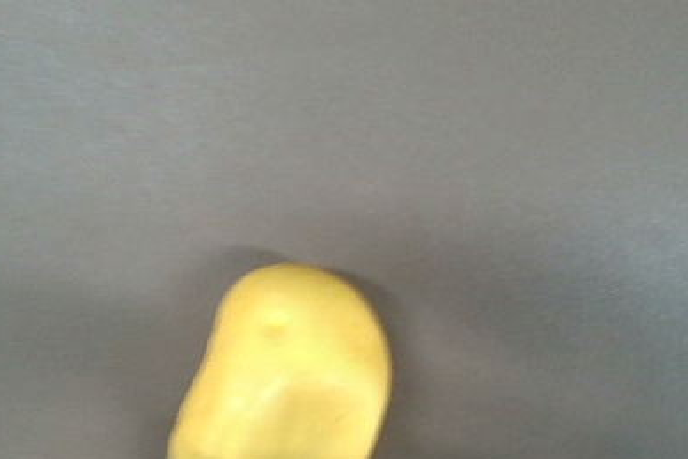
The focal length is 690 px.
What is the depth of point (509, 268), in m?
0.219
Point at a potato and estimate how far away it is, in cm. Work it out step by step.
Pixel: (281, 410)
Edges: (193, 383), (371, 453)
Span in the image = sqrt((371 - 193)^2 + (453 - 383)^2) = 191 px
Physical span ≈ 5.2 cm
Distance = focal length * physical span / span in the image = 690 * 5.2 / 191 = 18.8 cm
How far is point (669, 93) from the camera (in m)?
0.210
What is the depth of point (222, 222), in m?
0.219
